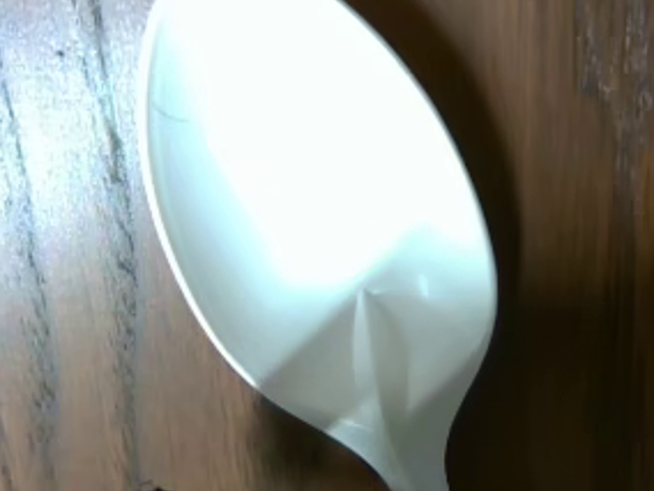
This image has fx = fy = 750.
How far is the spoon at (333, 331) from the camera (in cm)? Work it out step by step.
Physical size ≈ 3.7 cm
Edge pixels: (243, 377), (490, 253)
Apparent size = sqrt((490 - 243)^2 + (377 - 253)^2) = 276 px
Depth = focal length * physical size / apparent size = 750 * 3.7 / 276 = 10.1 cm
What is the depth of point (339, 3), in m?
0.086
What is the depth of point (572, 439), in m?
0.112
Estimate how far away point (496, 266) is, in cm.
10.2
